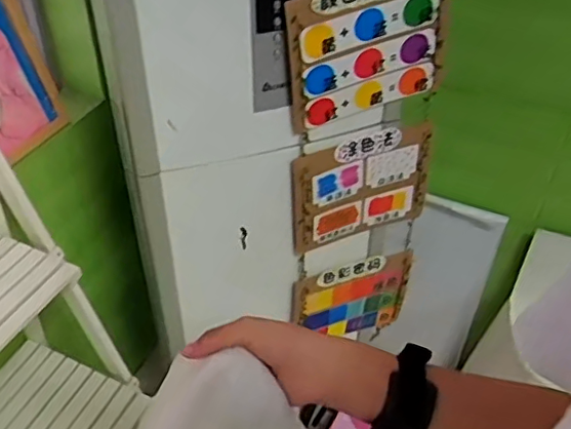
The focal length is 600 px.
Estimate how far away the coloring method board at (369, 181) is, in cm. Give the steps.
Edge pixels: (295, 251), (430, 125)
Real size ≈ 38.3 cm
Size in pixels = √((430 − 295)² + (251 − 125)²) = 185 px
Depth = focal length × real size ÷ size in pixels = 600 × 38.3 ÷ 185 = 124.2 cm
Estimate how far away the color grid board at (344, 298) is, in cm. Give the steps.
Edge pixels: (291, 310), (406, 285)
Real size ≈ 28.4 cm
Size in pixels = √((406 − 291)² + (310 − 285)²) = 118 px
Depth = focal length × real size ÷ size in pixels = 600 × 28.4 ÷ 118 = 144.4 cm
